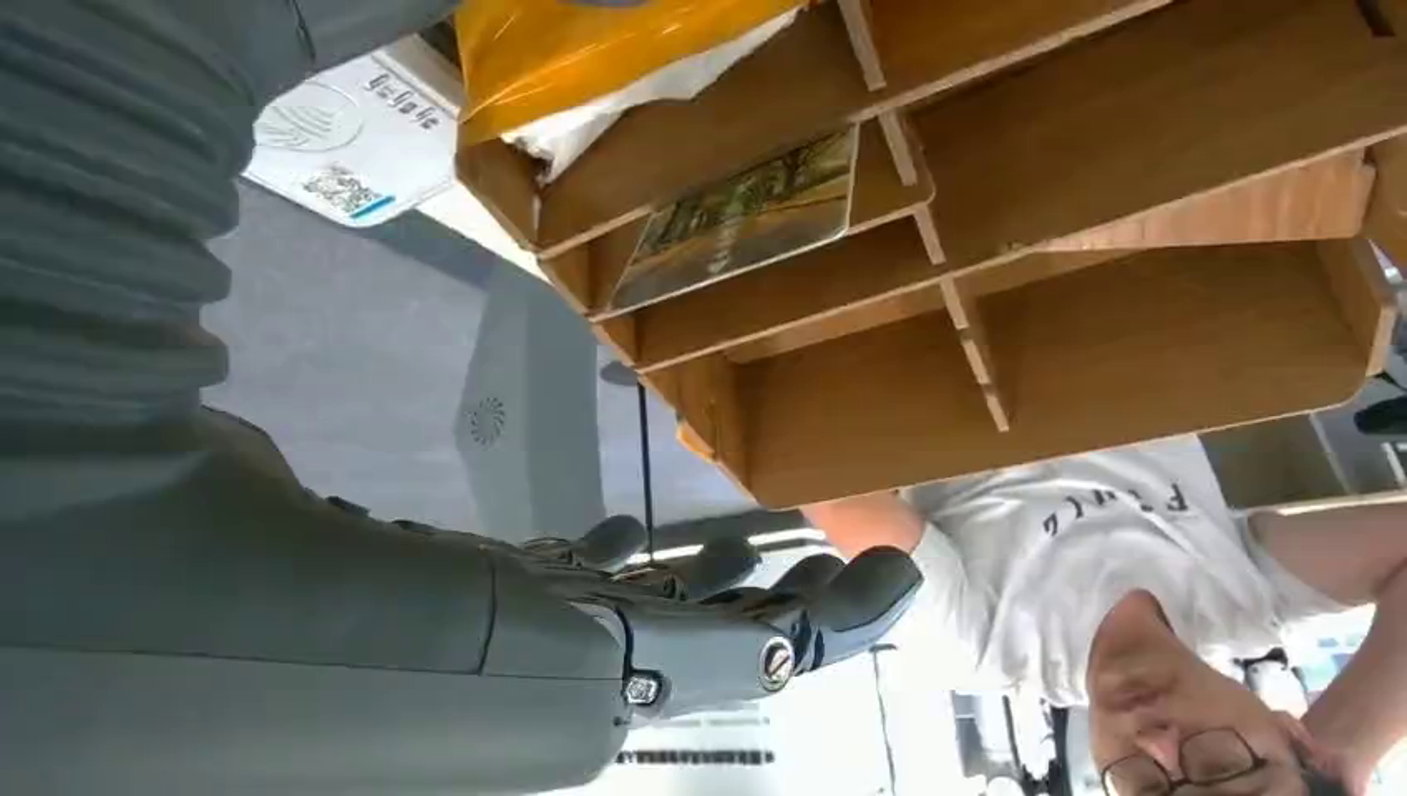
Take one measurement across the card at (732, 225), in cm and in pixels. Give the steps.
Actual size ≈ 5.5 cm
Opposite edges: (623, 269), (857, 175)
Apparent size = sqrt((857 - 623)^2 + (269 - 175)^2) = 252 px
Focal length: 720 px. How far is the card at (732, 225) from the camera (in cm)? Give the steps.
Distance from the camera = focal length * actual size / apparent size = 720 * 5.5 / 252 = 15.7 cm
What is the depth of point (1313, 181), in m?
0.169
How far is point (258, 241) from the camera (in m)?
1.624
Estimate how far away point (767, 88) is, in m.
0.166
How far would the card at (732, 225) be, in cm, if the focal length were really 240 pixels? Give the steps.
Distance from the camera = focal length * actual size / apparent size = 240 * 5.5 / 252 = 5.2 cm
